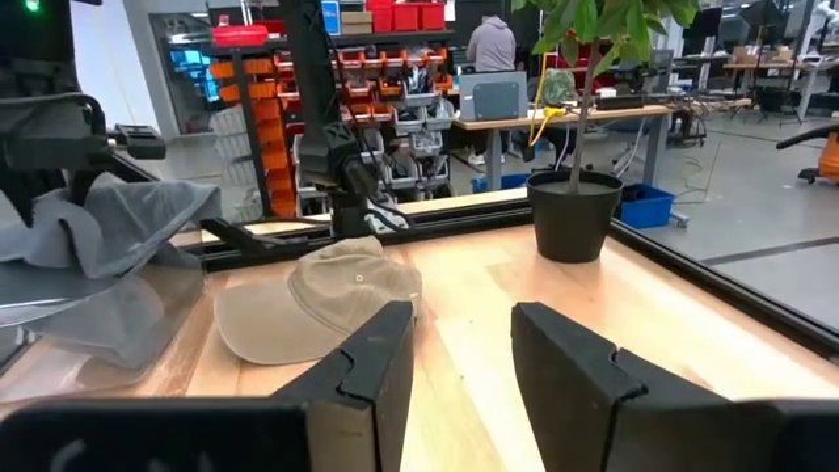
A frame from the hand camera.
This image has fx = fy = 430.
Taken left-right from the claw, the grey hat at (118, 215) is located 299 millimeters to the left.
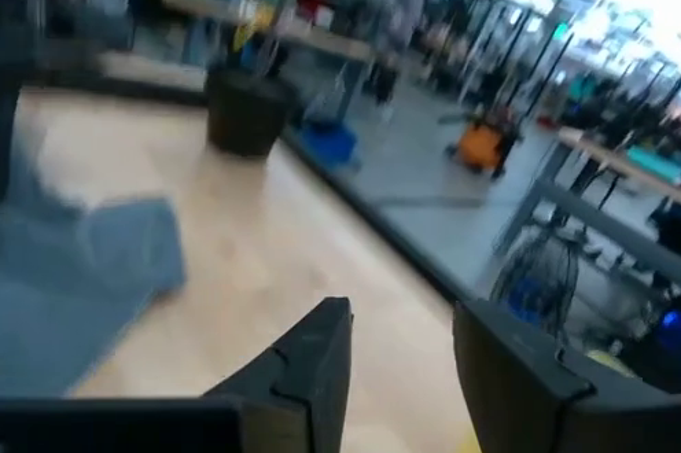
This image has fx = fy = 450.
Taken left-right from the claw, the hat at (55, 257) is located 179 millimeters to the left.
